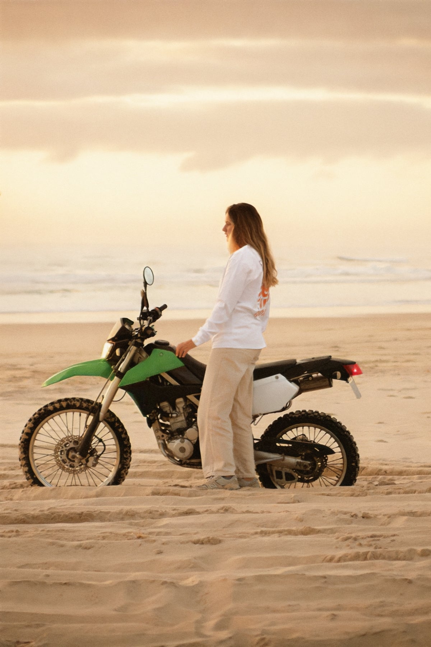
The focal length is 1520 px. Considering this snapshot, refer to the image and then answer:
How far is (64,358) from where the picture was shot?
77.7ft

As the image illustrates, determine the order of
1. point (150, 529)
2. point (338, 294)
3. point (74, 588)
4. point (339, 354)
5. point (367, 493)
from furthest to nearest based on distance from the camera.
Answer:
point (338, 294) > point (339, 354) > point (367, 493) > point (150, 529) > point (74, 588)

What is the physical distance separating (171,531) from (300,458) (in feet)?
8.34

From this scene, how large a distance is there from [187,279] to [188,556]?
1834 inches

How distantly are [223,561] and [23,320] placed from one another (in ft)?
90.8

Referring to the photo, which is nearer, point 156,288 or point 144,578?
point 144,578

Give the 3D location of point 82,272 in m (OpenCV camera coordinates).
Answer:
(-4.78, -1.84, 54.69)

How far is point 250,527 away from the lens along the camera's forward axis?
747 centimetres

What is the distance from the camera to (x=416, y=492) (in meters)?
9.27

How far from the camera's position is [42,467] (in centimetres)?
1169

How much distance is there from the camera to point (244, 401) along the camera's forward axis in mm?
9570

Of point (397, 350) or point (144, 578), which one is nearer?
point (144, 578)

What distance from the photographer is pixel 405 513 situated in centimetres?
792

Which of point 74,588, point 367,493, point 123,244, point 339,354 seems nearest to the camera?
point 74,588

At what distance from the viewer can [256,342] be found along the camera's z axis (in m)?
9.45

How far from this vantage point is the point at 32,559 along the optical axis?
6527mm

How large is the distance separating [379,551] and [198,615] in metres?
1.41

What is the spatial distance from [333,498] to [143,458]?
11.9 ft

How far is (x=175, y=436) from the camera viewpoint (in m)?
9.66

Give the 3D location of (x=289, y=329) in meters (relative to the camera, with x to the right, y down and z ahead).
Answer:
(1.47, 0.11, 30.14)

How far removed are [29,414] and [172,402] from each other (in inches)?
247

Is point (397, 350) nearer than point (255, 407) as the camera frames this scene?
No

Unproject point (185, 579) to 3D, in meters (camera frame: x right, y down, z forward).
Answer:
(-0.12, 1.02, 6.08)
